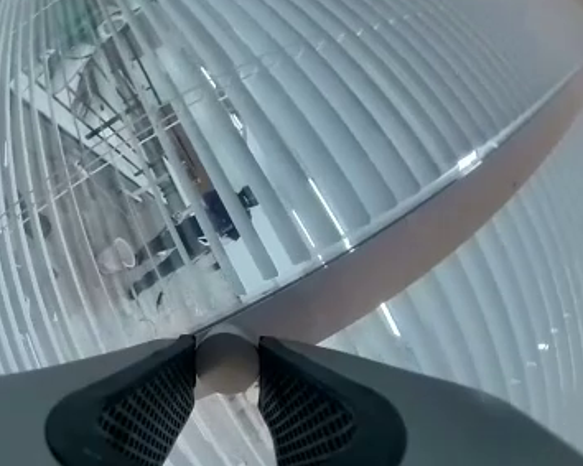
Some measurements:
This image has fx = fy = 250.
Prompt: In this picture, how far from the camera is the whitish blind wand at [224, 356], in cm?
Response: 10.3cm.

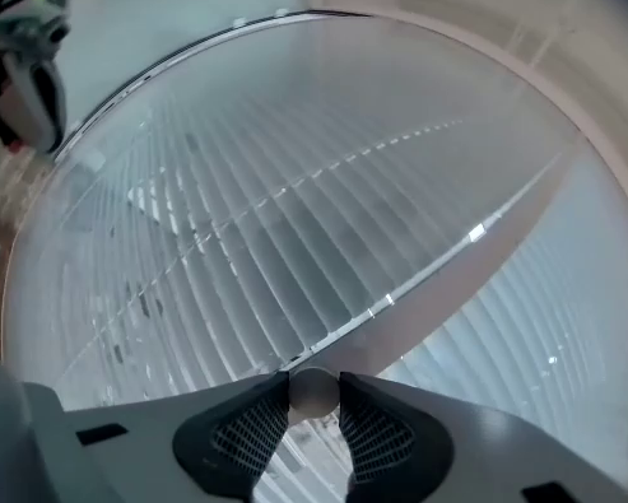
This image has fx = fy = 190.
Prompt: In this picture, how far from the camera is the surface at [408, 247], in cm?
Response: 14.8cm.

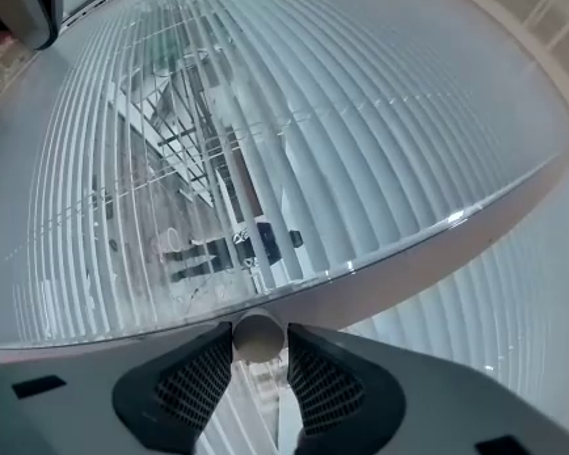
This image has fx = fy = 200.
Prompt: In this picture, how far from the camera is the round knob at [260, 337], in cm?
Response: 10.5cm.

